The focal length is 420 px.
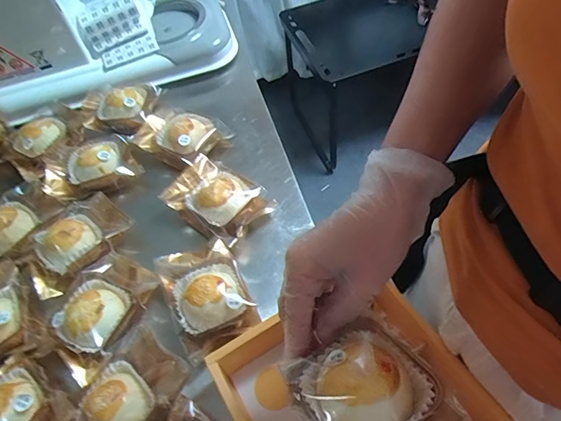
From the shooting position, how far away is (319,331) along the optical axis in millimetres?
279

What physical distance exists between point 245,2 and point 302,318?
5.481 ft

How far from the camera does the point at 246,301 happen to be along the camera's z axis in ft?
1.365

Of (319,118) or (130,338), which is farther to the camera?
(319,118)

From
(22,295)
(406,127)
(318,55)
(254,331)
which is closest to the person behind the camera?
(406,127)

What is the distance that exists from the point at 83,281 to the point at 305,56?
4.080 feet

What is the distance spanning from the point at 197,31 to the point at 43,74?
0.257m

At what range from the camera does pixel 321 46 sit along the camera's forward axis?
4.990 ft

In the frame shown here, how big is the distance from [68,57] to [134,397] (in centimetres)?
66.4

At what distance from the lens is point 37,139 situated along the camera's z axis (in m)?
0.594

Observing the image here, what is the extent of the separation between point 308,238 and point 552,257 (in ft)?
0.447

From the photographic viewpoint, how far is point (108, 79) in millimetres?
672

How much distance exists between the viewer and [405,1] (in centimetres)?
151.7

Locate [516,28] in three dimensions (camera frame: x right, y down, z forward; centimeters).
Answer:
(12.0, -9.2, 21.5)

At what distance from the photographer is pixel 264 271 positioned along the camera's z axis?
470 mm

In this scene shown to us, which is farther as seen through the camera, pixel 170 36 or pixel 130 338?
pixel 170 36

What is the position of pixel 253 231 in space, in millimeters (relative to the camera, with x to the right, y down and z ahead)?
(-31, 24, 488)

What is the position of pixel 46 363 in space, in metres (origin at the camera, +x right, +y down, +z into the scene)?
(-0.233, 0.153, 0.423)

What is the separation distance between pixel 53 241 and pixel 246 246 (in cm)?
21.4

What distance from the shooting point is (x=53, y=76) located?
0.683 meters

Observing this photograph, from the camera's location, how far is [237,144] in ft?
1.932

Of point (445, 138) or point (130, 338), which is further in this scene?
point (130, 338)

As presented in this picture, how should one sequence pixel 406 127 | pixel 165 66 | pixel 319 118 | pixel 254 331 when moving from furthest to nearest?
1. pixel 319 118
2. pixel 165 66
3. pixel 254 331
4. pixel 406 127
